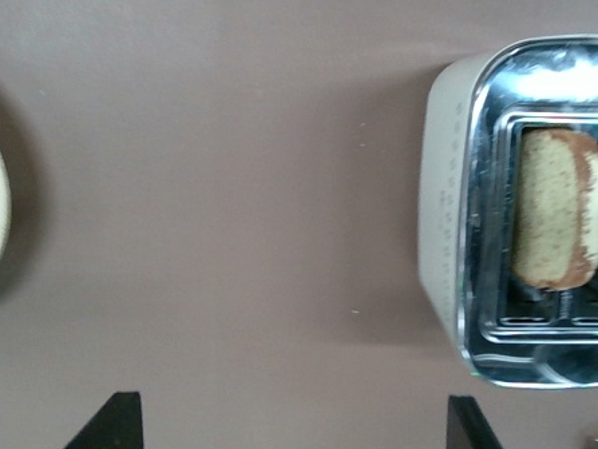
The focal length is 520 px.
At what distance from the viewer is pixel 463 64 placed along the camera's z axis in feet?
1.33

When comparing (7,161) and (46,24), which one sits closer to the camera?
(46,24)

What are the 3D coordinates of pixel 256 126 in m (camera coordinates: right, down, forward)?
(-0.041, -0.097, 0.513)

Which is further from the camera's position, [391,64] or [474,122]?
[391,64]

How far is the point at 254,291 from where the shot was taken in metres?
0.55

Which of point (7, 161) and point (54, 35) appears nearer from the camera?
point (54, 35)

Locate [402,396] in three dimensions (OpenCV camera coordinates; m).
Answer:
(0.115, 0.192, 0.573)

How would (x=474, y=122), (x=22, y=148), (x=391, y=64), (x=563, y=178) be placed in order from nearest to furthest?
1. (x=563, y=178)
2. (x=474, y=122)
3. (x=391, y=64)
4. (x=22, y=148)

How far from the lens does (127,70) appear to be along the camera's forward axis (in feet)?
1.67

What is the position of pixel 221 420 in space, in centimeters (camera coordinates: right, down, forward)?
(-8.6, 22.0, 58.8)

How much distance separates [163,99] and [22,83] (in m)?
0.14

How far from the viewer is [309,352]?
566mm

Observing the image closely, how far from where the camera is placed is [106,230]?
0.55 meters

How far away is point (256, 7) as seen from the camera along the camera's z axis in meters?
0.49

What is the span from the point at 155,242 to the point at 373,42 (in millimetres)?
298

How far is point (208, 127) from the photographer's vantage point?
516mm

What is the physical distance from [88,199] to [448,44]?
39.0 cm

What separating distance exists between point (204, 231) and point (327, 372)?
0.667 ft

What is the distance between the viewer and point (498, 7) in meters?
0.48

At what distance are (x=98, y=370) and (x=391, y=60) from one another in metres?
0.45

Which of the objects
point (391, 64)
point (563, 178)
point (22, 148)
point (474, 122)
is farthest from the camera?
point (22, 148)

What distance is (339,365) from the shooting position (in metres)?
0.57

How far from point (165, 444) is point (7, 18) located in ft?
1.55
